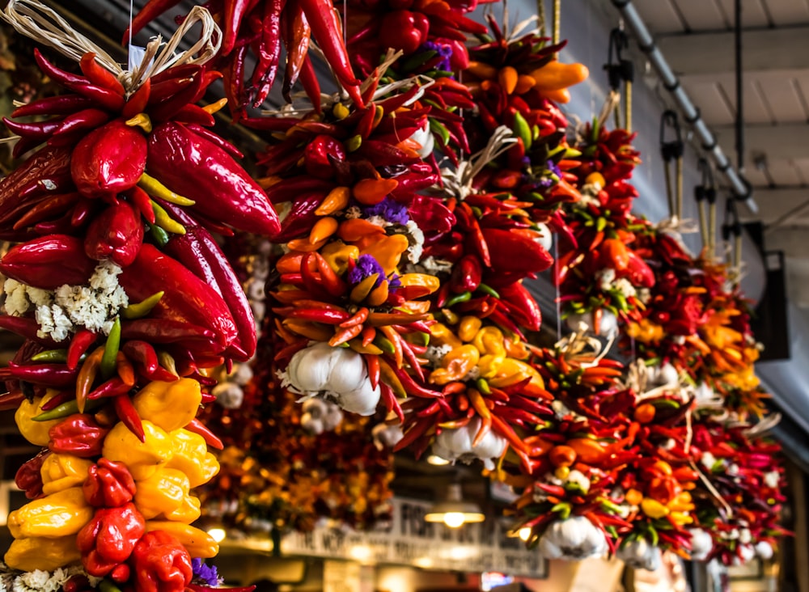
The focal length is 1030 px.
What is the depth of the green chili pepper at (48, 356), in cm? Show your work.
Edge pixels: (31, 356), (67, 356)
True size ≈ 3.3 cm
Apparent size = 67 − 31 = 36 px
Distance from the camera = focal length × true size / apparent size = 1030 × 3.3 / 36 = 94.4 cm
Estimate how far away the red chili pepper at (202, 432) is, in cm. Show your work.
Edge pixels: (188, 423), (223, 447)
True size ≈ 4.4 cm
Apparent size = √((223 − 188)² + (447 − 423)²) = 42 px
Distance from the camera = focal length × true size / apparent size = 1030 × 4.4 / 42 = 107.9 cm
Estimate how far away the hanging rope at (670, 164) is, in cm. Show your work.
Edge pixels: (668, 109), (678, 218)
True size ≈ 38.4 cm
Apparent size = √((678 − 668)² + (218 − 109)²) = 109 px
Distance from the camera = focal length × true size / apparent size = 1030 × 38.4 / 109 = 362.9 cm
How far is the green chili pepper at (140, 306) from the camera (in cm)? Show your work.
Edge pixels: (120, 313), (163, 294)
True size ≈ 4.4 cm
Apparent size = √((163 − 120)² + (313 − 294)²) = 47 px
Distance from the camera = focal length × true size / apparent size = 1030 × 4.4 / 47 = 96.4 cm
